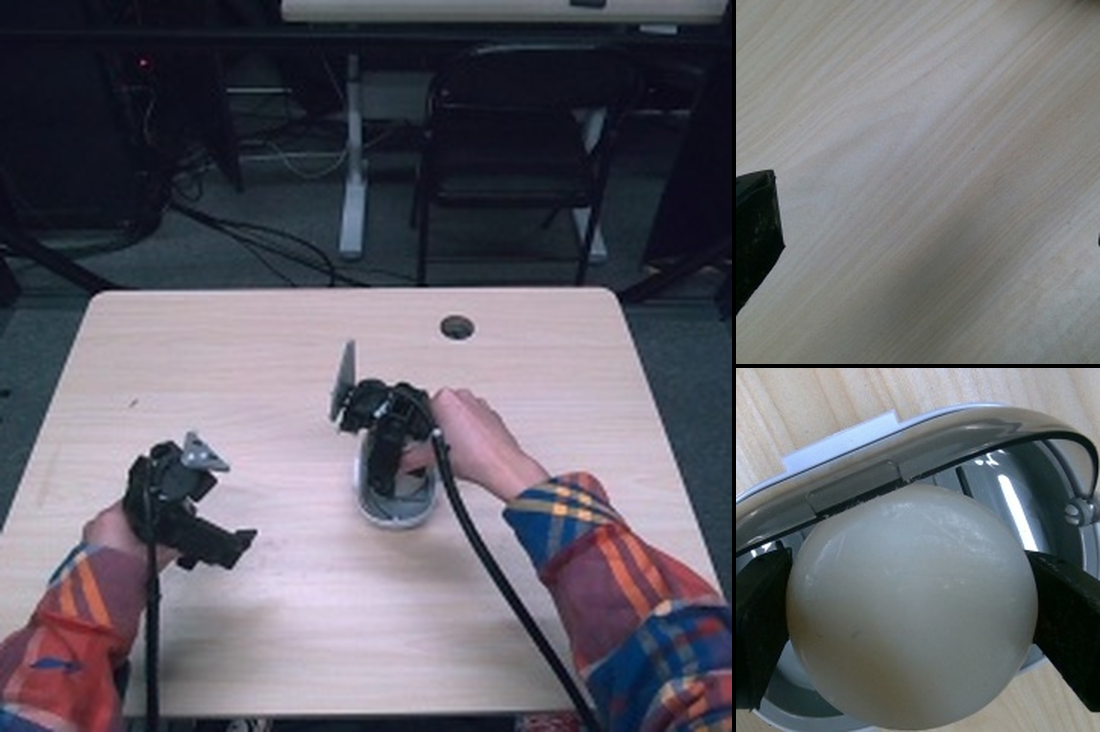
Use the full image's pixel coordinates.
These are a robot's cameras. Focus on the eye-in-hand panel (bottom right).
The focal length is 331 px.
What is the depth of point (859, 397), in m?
0.13
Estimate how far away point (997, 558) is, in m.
0.08
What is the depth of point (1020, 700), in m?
0.17
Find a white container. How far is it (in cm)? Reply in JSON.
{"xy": [854, 440], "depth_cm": 13.3}
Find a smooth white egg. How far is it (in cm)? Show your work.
Location: (912, 596)
Edges: (799, 656), (1029, 564)
Size in the image = √((1029 - 799)² + (656 - 564)²) = 248 px
Real size ≈ 6.2 cm
Distance from the camera = focal length · real size / size in the image = 331 · 6.2 / 248 = 8.3 cm
